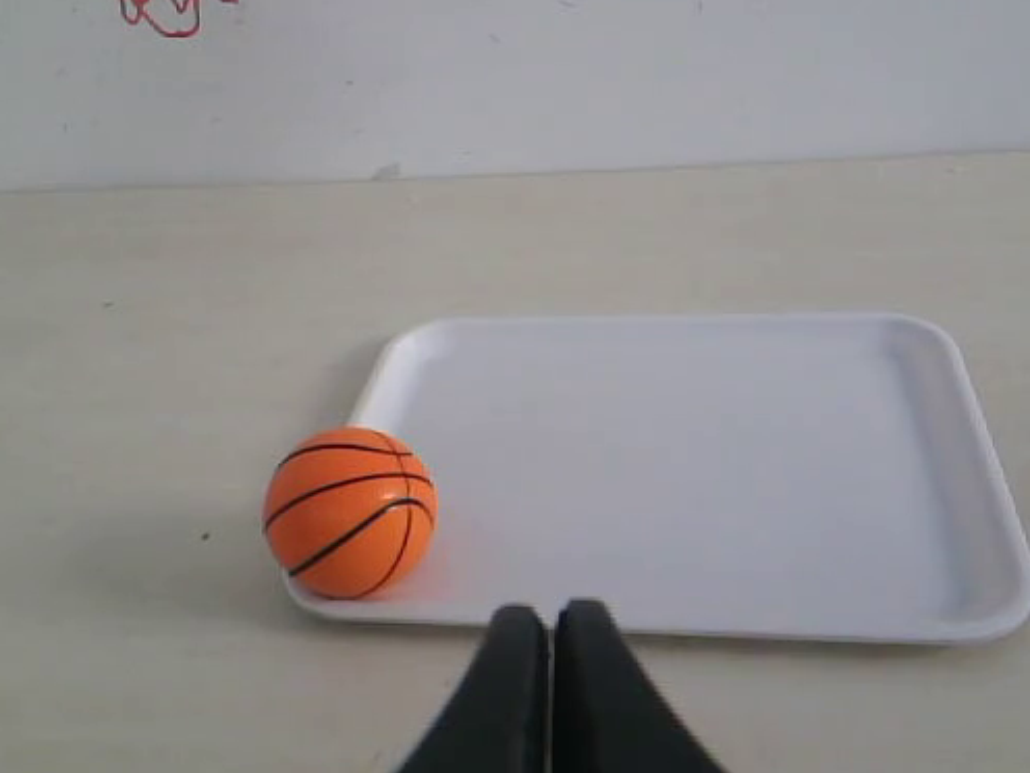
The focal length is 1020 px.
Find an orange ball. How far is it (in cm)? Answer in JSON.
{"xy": [349, 512], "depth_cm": 33.8}
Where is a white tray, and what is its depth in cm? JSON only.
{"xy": [929, 470], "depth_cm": 39.2}
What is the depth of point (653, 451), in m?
0.419
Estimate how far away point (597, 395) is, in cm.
45.5
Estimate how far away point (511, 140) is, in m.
0.653
